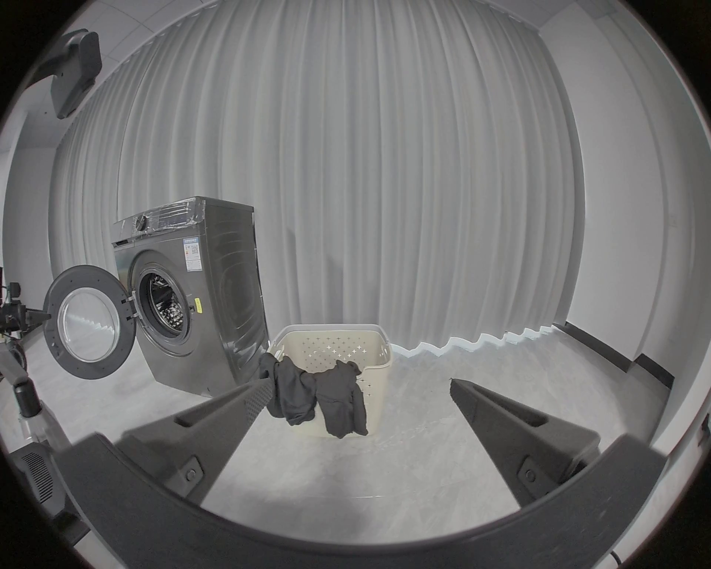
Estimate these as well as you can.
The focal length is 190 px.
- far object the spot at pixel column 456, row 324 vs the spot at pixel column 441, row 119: The spot at pixel column 456, row 324.
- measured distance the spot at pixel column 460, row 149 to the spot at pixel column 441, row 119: 18.4 centimetres.
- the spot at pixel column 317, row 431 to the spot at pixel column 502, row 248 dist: 128.3 centimetres.
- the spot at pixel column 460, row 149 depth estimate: 78.4 centimetres.
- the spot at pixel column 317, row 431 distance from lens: 57.3 centimetres.
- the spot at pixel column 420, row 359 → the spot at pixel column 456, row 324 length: 30.5 centimetres.
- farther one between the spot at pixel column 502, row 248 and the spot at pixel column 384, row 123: The spot at pixel column 502, row 248.
